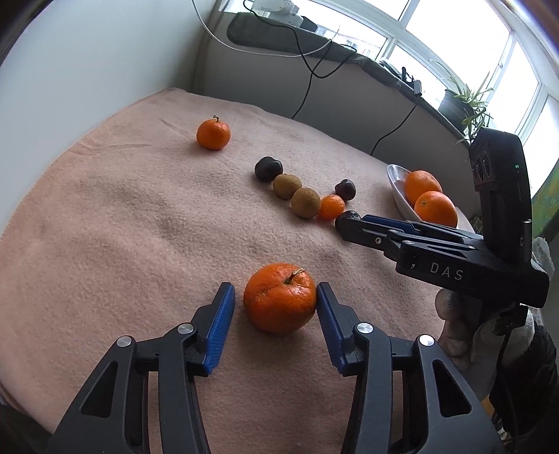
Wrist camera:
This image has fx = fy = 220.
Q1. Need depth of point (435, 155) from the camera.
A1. 49.7 cm

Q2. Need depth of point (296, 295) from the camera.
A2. 10.2 cm

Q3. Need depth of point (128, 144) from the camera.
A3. 17.3 cm

